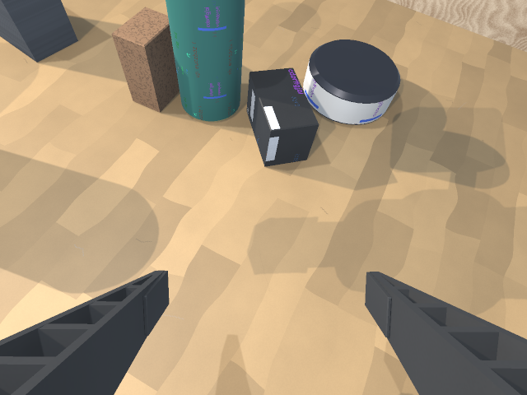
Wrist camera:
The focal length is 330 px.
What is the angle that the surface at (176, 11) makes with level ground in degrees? about 90 deg
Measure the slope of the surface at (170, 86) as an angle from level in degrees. about 90 deg
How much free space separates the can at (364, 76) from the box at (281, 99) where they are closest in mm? about 22 mm
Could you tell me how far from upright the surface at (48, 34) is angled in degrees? about 0 deg
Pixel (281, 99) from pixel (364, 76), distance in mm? about 90 mm
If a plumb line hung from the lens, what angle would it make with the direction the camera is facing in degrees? about 31 deg
